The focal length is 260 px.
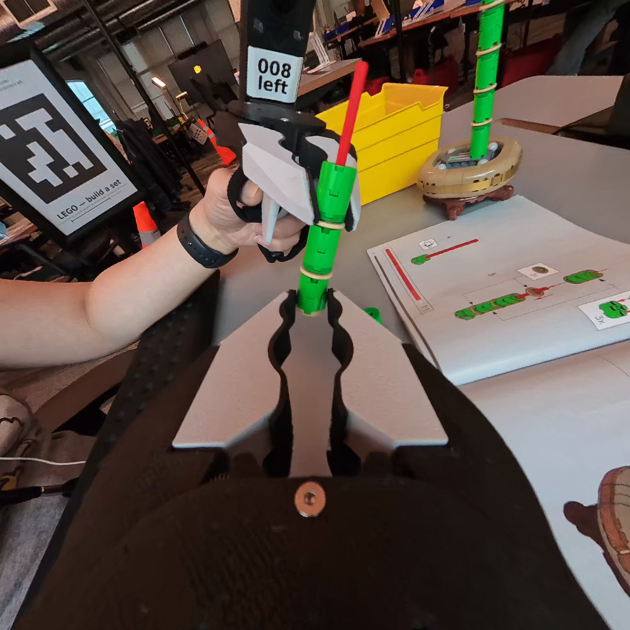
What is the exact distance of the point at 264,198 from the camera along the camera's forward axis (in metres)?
0.17

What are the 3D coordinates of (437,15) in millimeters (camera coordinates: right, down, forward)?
(1006, -2464, 2175)

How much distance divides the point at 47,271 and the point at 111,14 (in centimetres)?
566.2

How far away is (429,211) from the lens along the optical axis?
0.34m

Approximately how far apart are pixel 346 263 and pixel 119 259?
2.73 m

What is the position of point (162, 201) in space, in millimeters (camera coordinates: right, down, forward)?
(-1718, -1277, 2985)

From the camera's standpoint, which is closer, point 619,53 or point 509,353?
point 509,353

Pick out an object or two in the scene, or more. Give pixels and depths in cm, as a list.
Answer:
- yellow bin (391, 136): 34.0 cm
- red axle (351, 113): 10.6 cm
- open instruction booklet (512, 306): 19.5 cm

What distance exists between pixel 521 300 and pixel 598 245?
0.09 metres

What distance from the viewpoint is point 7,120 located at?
0.50 m

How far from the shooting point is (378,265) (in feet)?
0.97

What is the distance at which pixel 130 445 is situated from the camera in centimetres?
6.3

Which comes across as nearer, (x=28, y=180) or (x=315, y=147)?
(x=315, y=147)

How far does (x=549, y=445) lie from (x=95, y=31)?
800.2 centimetres

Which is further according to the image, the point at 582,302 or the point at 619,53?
the point at 619,53

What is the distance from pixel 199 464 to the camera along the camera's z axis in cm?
5.9

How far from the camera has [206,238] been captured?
274 millimetres

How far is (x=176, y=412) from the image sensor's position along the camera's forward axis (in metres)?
0.07
